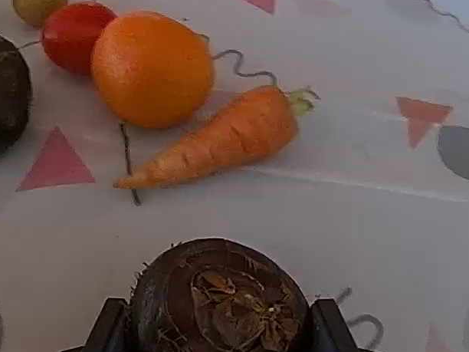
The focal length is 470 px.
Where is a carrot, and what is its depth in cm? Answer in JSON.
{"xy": [222, 141], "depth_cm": 14.4}
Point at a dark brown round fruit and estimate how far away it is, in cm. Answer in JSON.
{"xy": [220, 319], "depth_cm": 10.4}
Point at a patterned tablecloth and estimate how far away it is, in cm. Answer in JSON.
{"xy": [460, 34], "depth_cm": 20.6}
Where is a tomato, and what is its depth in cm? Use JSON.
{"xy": [77, 35], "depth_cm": 16.0}
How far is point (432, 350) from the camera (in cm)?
12.4
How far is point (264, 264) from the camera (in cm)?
11.7
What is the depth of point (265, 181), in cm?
15.3
